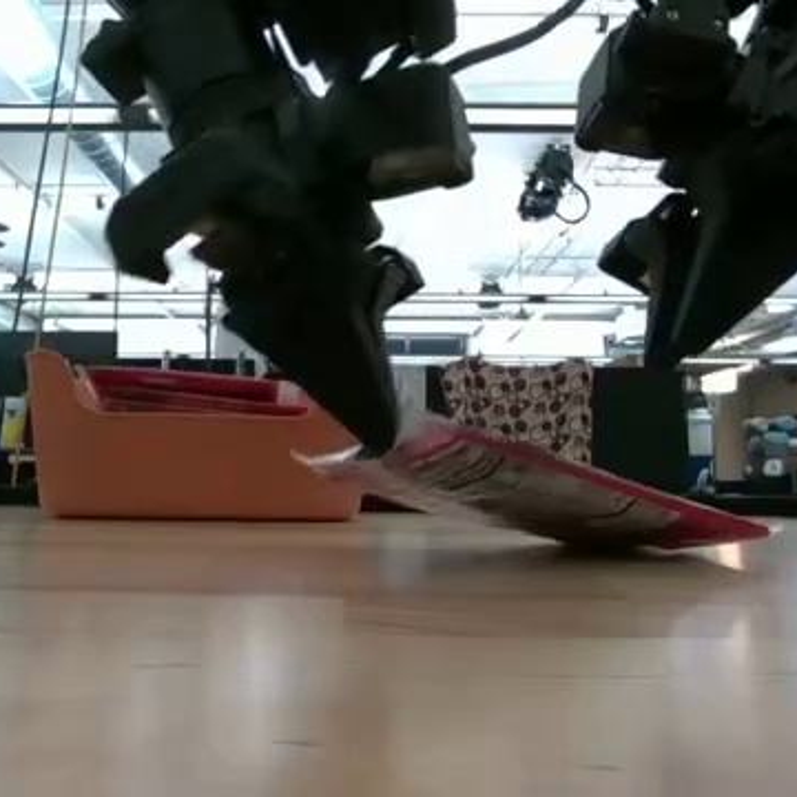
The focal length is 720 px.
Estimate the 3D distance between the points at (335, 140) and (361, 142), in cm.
1.0
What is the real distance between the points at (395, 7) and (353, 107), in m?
0.061
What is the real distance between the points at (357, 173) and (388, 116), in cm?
2.6
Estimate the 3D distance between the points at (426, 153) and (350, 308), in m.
0.063
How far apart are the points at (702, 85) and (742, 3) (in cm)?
6.5
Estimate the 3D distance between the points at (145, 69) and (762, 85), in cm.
23.5
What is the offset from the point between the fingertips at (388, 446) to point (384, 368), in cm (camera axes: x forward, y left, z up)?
0.8, 0.1, 3.0
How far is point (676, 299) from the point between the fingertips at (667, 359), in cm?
3.6
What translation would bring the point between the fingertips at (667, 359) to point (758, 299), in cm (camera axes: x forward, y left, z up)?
-1.6, -2.7, 2.2
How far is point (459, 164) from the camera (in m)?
0.278
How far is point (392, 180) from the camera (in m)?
0.287
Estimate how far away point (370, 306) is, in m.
0.289
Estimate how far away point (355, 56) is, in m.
0.304
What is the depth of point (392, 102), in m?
0.257
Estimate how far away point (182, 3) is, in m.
0.290
